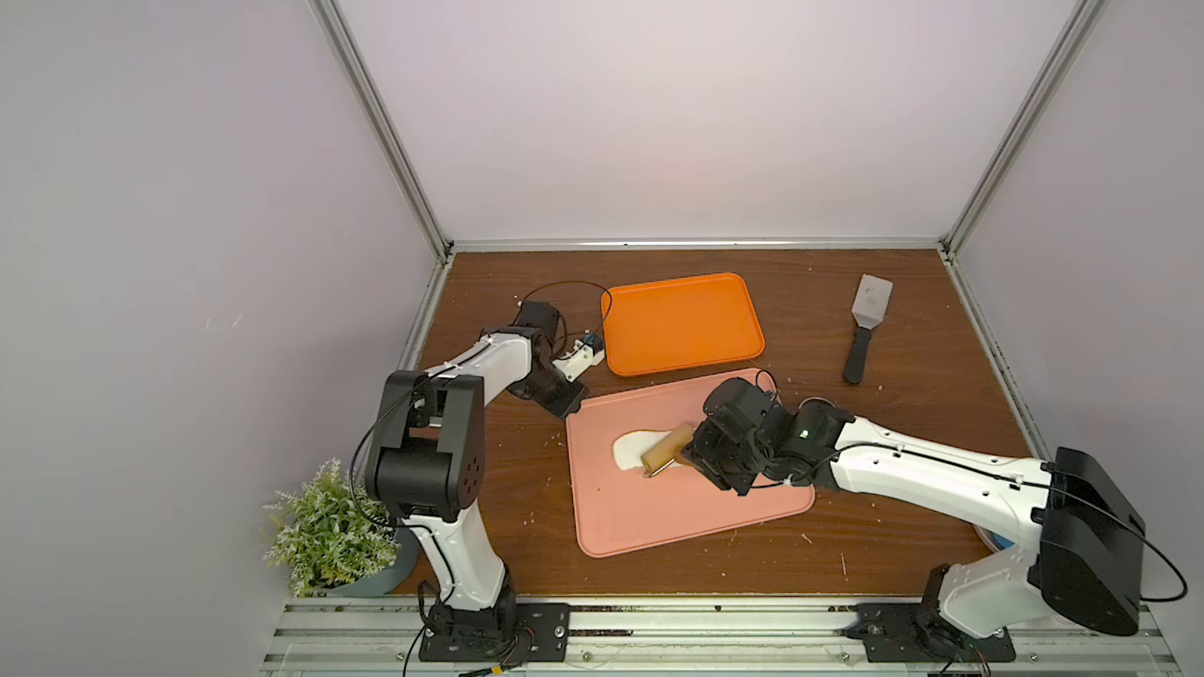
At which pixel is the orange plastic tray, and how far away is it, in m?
(686, 324), 1.129 m
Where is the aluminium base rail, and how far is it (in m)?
(603, 635), 0.759 m
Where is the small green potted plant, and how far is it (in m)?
(335, 534), 0.669 m
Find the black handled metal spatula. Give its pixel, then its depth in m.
(869, 304), 1.124 m
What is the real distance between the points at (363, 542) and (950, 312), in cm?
111.2
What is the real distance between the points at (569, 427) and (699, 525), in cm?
27.6
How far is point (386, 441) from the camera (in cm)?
51.0
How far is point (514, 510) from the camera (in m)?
0.867
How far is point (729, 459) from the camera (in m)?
0.678
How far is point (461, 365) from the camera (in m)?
0.583
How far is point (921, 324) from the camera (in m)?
1.107
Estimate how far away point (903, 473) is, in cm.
50.4
